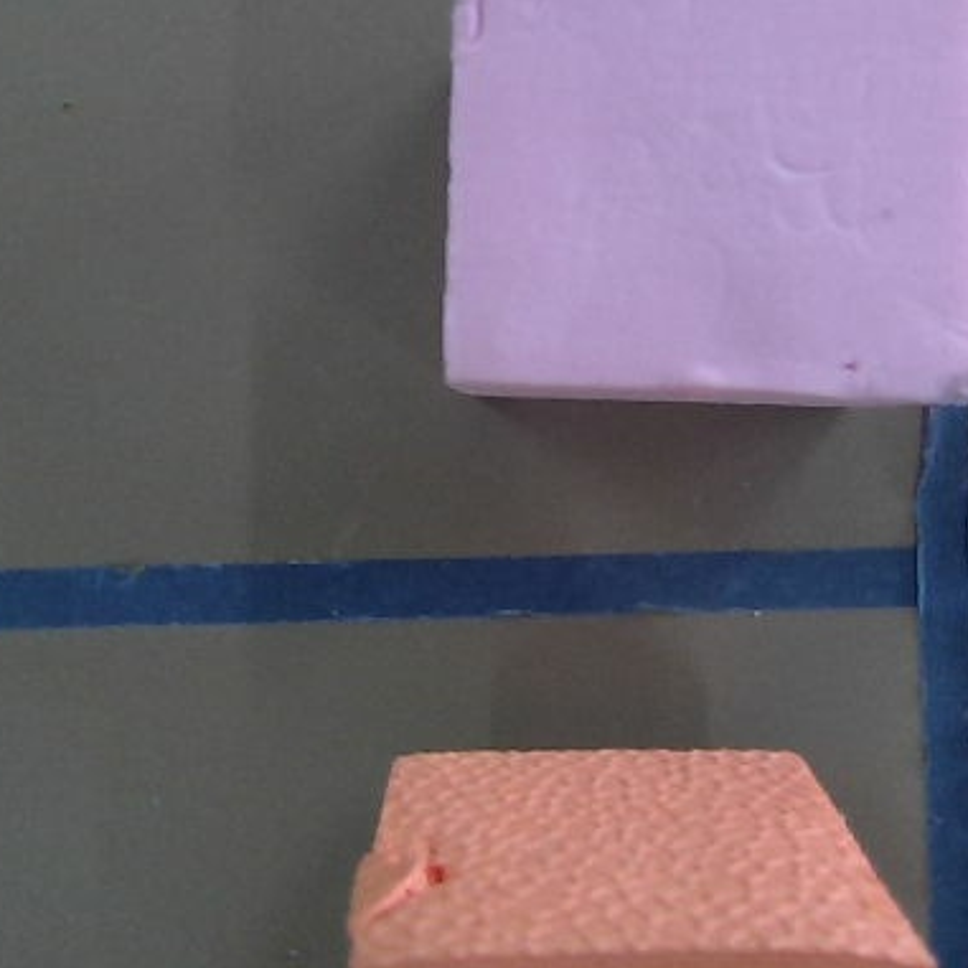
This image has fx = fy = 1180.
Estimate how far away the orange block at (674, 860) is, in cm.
12.7
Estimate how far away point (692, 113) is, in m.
0.135
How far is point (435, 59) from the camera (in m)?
0.195
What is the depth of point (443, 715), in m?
0.190
